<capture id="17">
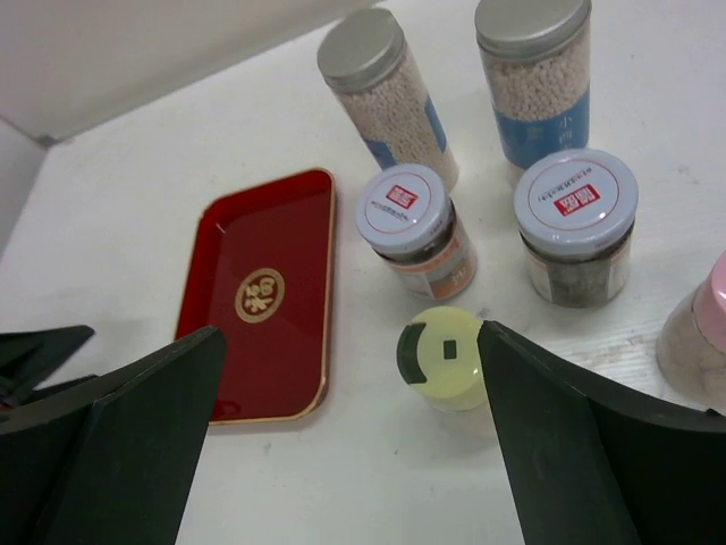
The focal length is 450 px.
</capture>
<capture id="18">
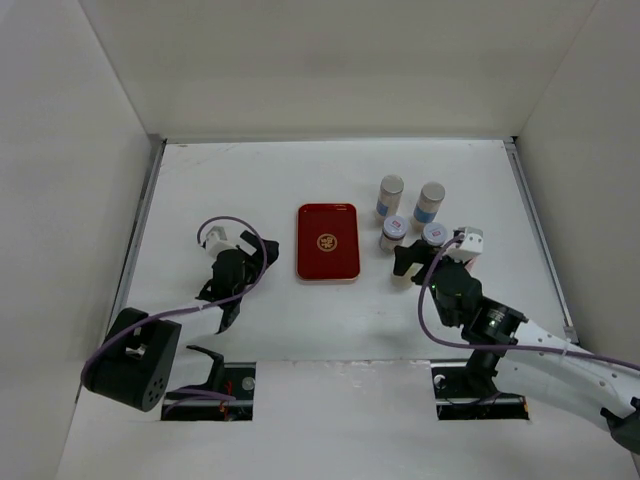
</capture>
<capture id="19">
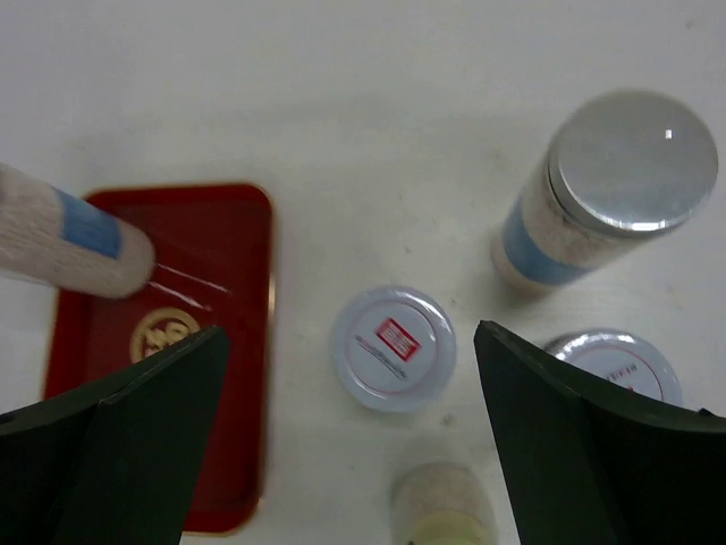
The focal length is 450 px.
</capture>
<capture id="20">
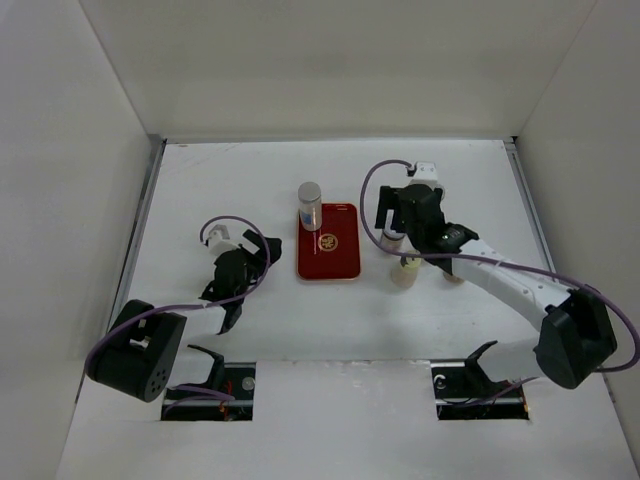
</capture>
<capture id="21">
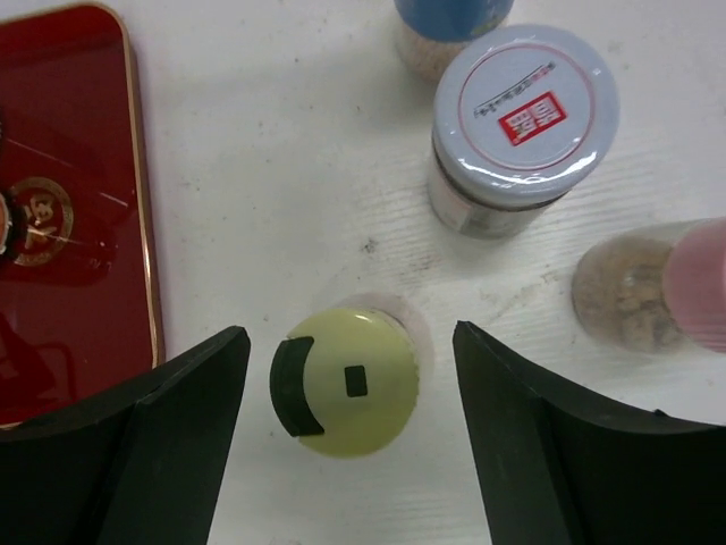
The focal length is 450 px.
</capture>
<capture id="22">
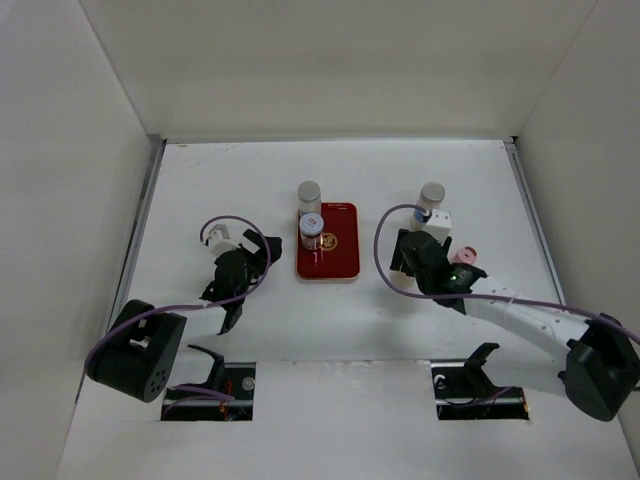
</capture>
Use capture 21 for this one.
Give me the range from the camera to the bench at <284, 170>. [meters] About 0.258 m.
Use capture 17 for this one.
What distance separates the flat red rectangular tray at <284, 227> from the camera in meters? I'd say 0.448 m.
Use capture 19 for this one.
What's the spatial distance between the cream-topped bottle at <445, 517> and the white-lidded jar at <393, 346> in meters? approx 0.087 m
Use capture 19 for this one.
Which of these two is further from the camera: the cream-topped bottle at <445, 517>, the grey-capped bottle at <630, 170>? The cream-topped bottle is further.
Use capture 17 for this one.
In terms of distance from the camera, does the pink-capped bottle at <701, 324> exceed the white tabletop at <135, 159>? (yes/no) No.
